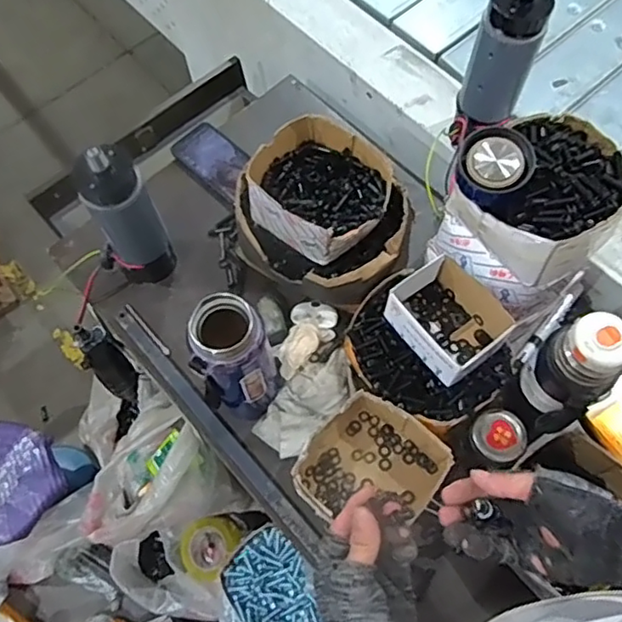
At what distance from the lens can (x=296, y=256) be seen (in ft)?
2.477

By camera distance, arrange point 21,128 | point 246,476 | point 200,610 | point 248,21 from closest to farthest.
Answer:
point 246,476, point 248,21, point 200,610, point 21,128

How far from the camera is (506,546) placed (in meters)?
0.494

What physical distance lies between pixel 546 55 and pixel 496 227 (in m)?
0.515

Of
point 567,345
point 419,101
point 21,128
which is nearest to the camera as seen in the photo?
point 567,345

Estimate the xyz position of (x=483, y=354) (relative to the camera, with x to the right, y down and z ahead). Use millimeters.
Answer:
(188, 48, 637)

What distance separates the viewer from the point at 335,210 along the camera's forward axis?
0.734 meters

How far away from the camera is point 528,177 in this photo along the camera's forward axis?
55.2 centimetres

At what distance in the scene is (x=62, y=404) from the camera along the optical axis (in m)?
1.438

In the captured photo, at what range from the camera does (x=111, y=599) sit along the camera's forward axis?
123.8 centimetres

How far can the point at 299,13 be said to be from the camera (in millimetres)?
936

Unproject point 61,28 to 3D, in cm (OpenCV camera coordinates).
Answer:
(-83.6, -94.7, 196.8)

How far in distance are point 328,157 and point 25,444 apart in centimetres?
79.8

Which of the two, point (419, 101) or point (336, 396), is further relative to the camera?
point (419, 101)

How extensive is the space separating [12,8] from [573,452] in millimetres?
2214

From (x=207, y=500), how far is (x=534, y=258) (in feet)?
2.024

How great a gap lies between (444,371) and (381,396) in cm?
8.7

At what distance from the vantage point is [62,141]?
1733mm

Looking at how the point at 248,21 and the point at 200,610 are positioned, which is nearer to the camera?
the point at 248,21

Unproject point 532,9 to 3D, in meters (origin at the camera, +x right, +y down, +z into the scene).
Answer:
(0.241, -0.329, 0.640)

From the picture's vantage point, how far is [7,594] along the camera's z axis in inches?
47.52

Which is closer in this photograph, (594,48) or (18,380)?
(594,48)

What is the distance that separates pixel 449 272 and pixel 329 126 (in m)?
0.248
